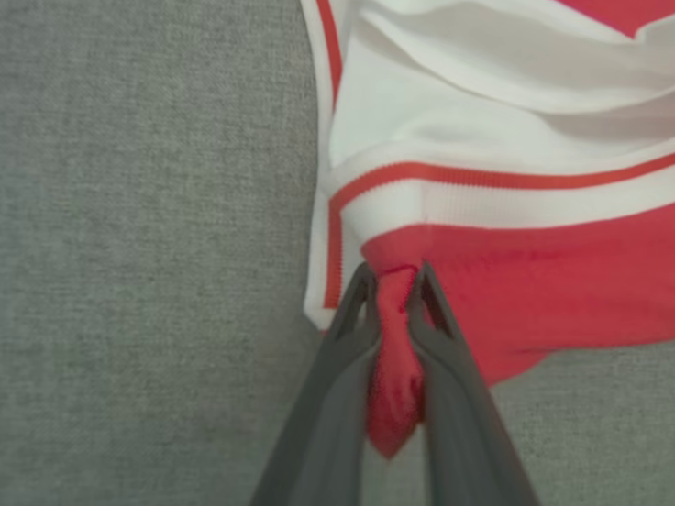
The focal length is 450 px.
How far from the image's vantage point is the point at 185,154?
116 millimetres

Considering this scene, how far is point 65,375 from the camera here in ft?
0.35

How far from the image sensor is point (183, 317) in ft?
0.36

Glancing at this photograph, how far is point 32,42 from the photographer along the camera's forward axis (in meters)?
0.12

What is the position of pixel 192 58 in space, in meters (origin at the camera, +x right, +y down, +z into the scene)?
(-0.038, -0.052, 0.120)

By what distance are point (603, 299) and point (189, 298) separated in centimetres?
11.8

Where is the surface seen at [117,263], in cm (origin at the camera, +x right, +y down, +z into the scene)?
(-5.2, 0.3, 11.0)

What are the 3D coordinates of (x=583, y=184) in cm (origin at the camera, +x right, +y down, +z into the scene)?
(7.4, -2.0, 12.7)

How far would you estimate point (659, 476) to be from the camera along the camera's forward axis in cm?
13.1

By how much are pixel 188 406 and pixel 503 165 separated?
102 millimetres

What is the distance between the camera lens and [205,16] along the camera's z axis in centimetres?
12.3

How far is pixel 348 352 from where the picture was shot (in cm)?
7.9

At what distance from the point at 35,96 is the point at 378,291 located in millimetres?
97

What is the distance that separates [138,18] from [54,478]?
0.378ft

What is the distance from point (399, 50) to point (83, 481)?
0.442 feet

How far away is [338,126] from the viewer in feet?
0.39

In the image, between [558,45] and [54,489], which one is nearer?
[54,489]

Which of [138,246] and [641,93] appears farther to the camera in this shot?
[641,93]

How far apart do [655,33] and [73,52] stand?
0.17 meters

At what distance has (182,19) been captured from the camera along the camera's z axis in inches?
4.80

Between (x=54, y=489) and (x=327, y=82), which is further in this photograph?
(x=327, y=82)
